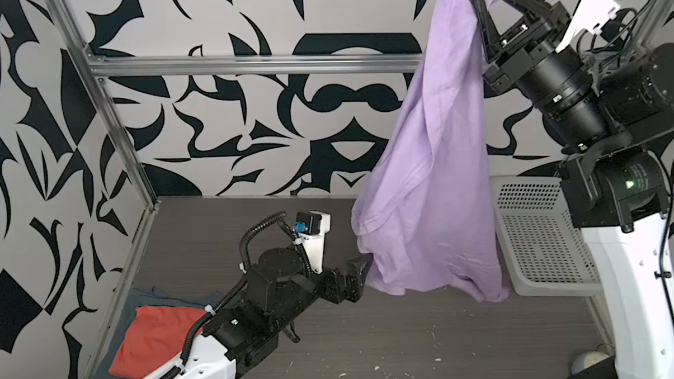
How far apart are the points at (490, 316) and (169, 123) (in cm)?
91.4
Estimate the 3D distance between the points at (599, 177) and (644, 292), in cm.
12.2
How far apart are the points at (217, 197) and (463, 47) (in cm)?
97.6
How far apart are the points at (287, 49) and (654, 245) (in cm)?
80.1
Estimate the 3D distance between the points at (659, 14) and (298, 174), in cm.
88.9
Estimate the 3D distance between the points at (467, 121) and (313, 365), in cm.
60.6
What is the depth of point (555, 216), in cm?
118.1
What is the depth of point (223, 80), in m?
1.00
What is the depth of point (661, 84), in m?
0.34
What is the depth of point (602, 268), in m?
0.45
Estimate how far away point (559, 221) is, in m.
1.17
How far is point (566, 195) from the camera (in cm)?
44.1
